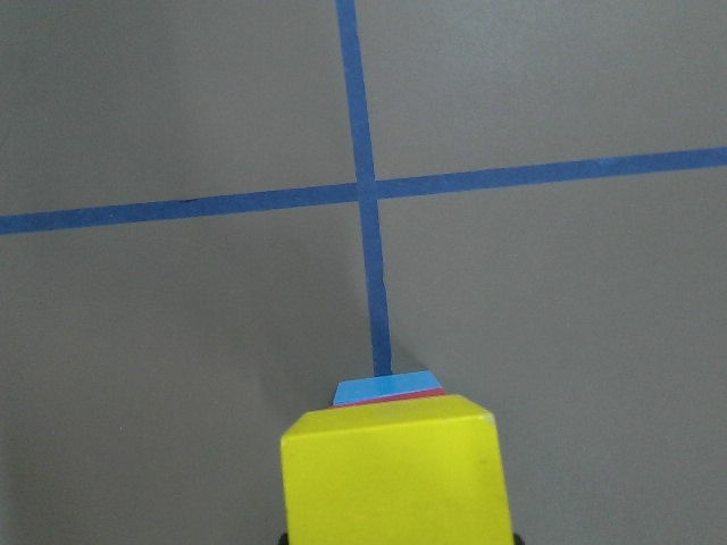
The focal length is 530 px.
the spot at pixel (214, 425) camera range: 27.7cm
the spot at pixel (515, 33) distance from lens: 27.8cm
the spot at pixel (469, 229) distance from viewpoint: 27.7cm
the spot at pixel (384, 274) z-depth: 27.7cm
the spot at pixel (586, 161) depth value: 27.7cm
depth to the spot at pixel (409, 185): 27.8cm
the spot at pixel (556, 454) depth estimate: 27.4cm
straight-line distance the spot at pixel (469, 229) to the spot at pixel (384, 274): 5.0cm
